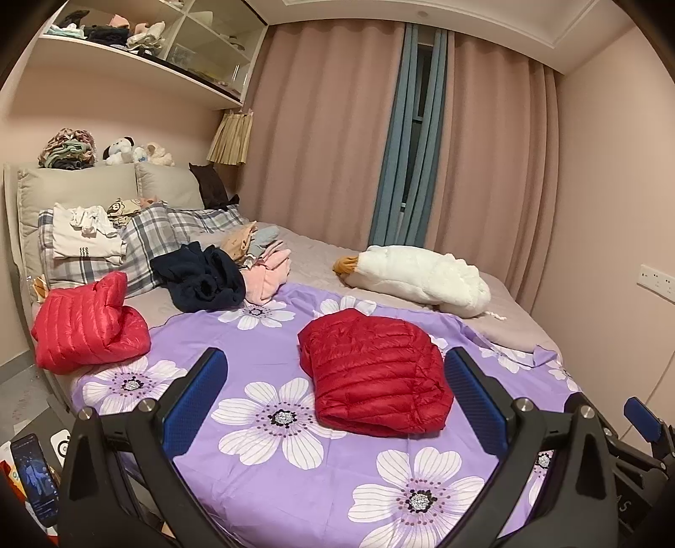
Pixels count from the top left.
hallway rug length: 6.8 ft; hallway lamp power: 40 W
Depth estimate for the white plush goose at column 416, row 278, please. Use centimeters.
86.9 cm
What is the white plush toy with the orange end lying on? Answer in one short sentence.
It is lying on the bed.
How much is the distance from the purple flowered sheet at column 270, row 345 to the dark navy garment at column 200, row 276 (centimeters)?
31.4 cm
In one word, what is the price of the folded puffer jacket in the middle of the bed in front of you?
Unknown
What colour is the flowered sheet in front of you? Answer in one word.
Purple
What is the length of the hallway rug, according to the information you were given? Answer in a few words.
6.8 ft
